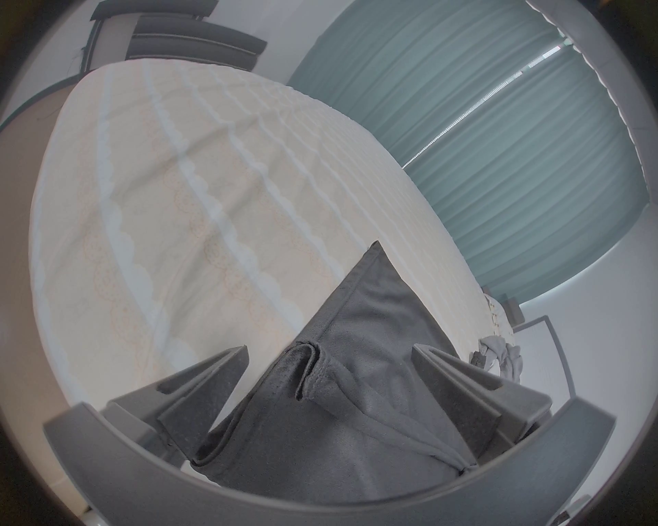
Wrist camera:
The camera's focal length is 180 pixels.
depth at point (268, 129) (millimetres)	246
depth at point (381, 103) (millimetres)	1152
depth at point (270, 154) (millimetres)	214
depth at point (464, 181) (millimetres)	1112
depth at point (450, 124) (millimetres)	969
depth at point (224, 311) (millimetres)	105
